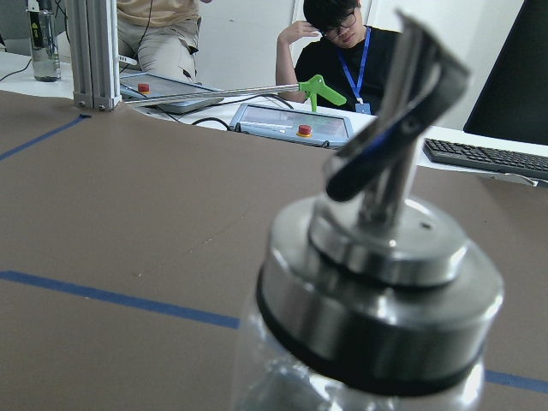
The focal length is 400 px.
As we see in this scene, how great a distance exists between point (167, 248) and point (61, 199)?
0.136m

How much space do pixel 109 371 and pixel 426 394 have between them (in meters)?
0.213

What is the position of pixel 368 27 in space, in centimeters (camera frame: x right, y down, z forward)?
(36.7, -69.2, 155.1)

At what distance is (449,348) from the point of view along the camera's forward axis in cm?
7.4

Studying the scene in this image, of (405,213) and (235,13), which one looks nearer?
(405,213)

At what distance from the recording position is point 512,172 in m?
0.952

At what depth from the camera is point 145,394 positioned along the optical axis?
22.6 centimetres

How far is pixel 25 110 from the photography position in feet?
1.956

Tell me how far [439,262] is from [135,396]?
0.209m

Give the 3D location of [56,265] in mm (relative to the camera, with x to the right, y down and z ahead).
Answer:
(-172, 48, 311)

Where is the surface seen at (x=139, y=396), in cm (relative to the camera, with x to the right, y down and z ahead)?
(-7.7, 10.9, 22.4)

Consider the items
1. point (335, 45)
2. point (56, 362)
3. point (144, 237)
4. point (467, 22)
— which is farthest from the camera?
point (467, 22)

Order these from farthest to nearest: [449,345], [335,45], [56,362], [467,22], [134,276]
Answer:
[467,22] → [335,45] → [134,276] → [56,362] → [449,345]

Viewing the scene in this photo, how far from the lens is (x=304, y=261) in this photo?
0.269 ft

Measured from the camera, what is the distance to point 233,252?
35.8 cm

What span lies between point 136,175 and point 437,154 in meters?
0.746

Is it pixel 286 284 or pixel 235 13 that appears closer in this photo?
pixel 286 284

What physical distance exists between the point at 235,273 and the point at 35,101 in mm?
517

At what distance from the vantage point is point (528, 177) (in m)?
0.954

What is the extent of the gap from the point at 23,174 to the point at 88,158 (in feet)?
0.247

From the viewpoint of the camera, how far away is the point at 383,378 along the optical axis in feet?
0.247

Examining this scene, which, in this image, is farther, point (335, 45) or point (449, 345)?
point (335, 45)

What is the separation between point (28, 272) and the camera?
0.299 m
